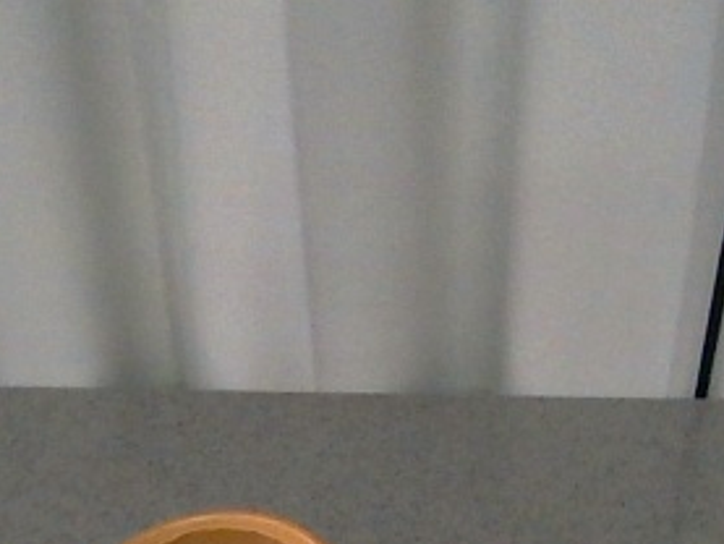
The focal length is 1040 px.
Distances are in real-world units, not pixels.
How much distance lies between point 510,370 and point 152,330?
231 mm

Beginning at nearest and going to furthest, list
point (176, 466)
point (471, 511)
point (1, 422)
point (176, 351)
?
point (471, 511), point (176, 466), point (1, 422), point (176, 351)

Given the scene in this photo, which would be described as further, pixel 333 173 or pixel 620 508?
pixel 333 173

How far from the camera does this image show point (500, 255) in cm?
62.2

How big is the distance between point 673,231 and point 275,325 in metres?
0.236

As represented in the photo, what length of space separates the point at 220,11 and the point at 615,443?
324 millimetres

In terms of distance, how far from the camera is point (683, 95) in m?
0.552

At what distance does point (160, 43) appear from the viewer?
0.565 metres

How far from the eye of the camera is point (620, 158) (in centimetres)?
57.3

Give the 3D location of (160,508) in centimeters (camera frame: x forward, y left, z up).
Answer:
(54.7, 10.8, -12.7)

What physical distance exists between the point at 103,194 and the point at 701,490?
0.378 m

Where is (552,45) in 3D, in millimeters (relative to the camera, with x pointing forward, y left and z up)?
(549, -98, 116)

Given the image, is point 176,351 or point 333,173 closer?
point 333,173

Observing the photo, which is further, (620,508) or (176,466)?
(176,466)

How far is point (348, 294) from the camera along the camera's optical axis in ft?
2.041

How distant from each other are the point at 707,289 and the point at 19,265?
16.16 inches

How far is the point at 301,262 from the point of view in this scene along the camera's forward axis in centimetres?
60.7

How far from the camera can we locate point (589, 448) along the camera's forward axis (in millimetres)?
594

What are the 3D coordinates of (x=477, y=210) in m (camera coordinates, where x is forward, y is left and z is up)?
(0.615, -0.067, 0.035)

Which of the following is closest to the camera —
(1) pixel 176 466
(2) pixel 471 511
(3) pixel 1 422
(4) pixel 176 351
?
(2) pixel 471 511

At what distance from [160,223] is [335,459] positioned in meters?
0.180

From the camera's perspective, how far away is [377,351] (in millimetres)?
643

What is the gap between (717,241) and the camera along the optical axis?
609mm
